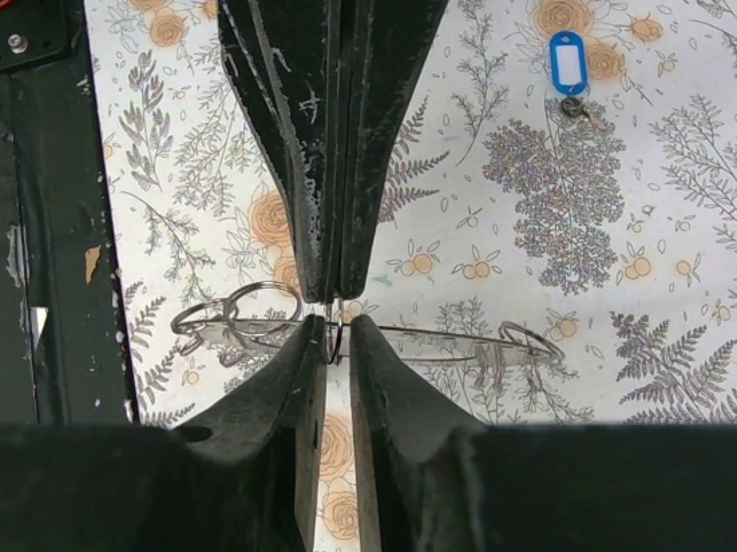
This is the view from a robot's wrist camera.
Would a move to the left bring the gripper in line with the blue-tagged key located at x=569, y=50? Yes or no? No.
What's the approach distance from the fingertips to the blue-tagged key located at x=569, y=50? Around 27.3 centimeters.
